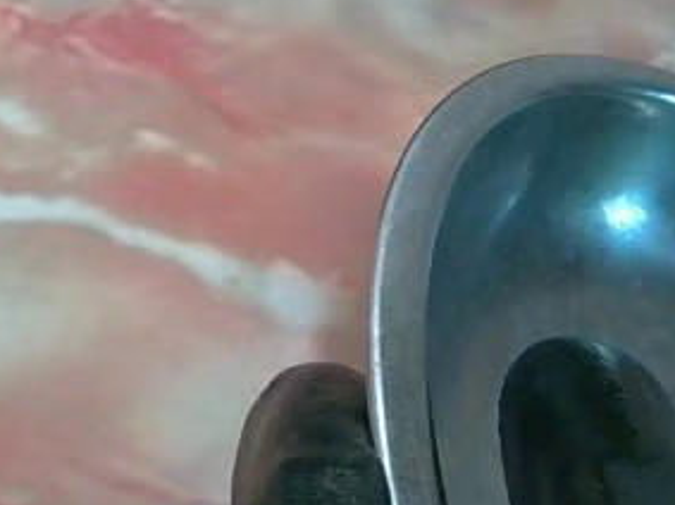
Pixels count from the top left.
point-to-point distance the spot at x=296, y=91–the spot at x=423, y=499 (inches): 6.2
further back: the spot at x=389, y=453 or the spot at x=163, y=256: spot at x=163, y=256
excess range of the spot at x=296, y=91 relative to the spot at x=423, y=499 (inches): 5.7
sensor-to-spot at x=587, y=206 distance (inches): 6.9
